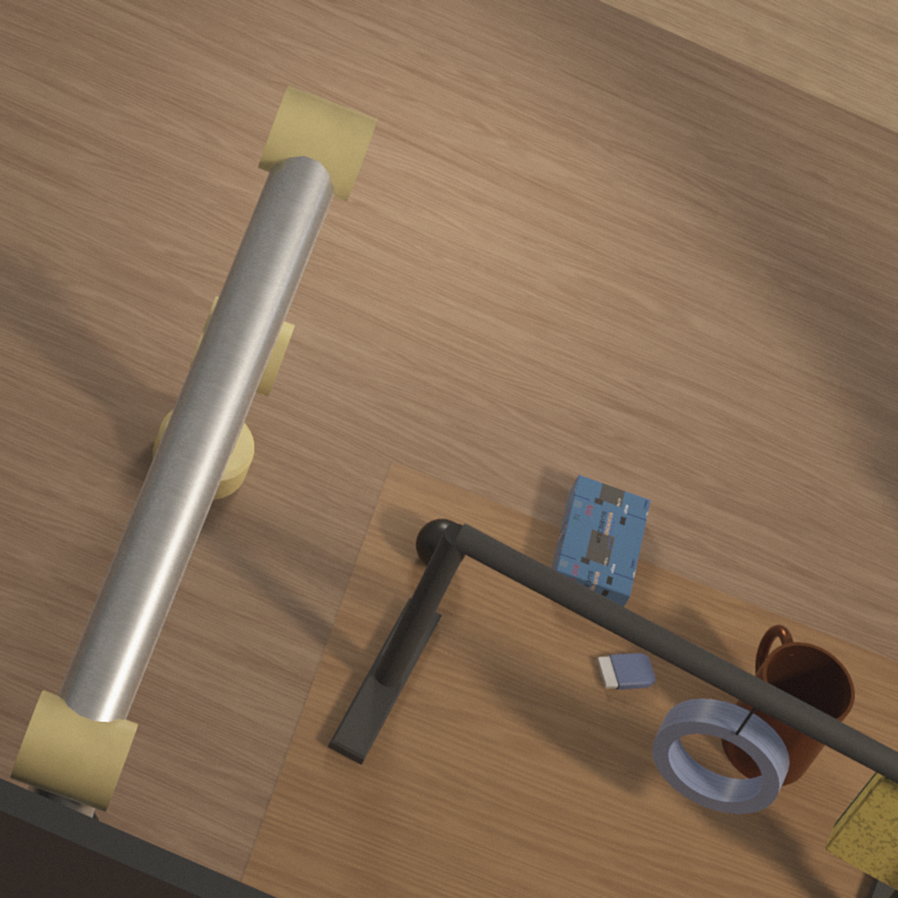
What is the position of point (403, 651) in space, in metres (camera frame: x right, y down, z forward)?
(-0.035, 0.157, 2.339)

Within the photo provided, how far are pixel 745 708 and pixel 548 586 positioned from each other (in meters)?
0.273

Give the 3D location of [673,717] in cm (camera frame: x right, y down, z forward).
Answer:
(17.1, 20.4, 229.9)

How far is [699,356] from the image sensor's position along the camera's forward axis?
2701 millimetres

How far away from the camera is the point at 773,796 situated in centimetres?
230.1

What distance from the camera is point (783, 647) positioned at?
2407 millimetres

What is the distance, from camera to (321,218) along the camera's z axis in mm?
2048

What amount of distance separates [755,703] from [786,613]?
1.131 ft

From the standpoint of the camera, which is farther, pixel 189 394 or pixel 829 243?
pixel 829 243

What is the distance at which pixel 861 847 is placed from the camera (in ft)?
7.541

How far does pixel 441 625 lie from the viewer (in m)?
2.444

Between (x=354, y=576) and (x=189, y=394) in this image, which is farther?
(x=354, y=576)

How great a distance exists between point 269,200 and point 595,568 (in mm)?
579

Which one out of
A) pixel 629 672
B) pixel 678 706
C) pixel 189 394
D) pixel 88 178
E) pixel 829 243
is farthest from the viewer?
pixel 829 243

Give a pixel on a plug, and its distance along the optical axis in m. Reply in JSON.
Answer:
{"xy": [626, 671], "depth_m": 2.458}

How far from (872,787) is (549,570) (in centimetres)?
29.3

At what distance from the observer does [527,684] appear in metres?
2.434

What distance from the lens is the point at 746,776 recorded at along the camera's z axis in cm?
244.0
